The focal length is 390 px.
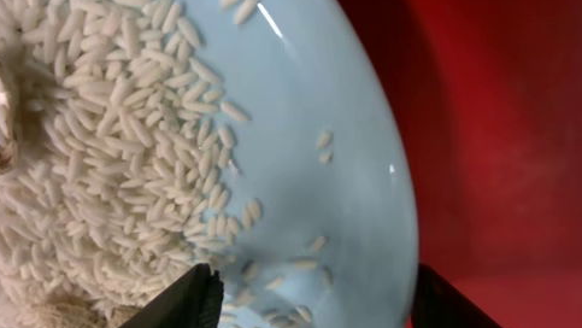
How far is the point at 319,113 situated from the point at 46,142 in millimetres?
54

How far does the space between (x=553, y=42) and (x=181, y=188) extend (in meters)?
0.077

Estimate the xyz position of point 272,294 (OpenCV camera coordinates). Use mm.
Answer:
(-4, 32, 97)

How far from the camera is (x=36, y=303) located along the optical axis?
0.334 feet

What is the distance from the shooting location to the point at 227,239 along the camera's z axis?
0.091 meters

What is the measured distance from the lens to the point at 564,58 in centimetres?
6.7

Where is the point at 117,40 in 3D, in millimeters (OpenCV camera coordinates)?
(-31, -22, 71)

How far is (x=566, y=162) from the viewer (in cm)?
7.8

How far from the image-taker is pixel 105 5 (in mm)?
68

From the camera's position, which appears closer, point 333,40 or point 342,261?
point 333,40

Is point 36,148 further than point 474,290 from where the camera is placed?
No

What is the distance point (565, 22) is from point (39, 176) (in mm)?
104

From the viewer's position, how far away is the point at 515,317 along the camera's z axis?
105mm

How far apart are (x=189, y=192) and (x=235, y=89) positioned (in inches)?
0.99

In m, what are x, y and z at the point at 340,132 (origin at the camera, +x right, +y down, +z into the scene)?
(0.009, -0.006, 0.071)

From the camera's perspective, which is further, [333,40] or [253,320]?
[253,320]

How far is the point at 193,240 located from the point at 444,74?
0.065 m

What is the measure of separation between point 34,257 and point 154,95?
50mm

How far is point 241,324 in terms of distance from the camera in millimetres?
103

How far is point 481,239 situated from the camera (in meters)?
0.092

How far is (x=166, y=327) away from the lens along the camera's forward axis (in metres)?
0.069
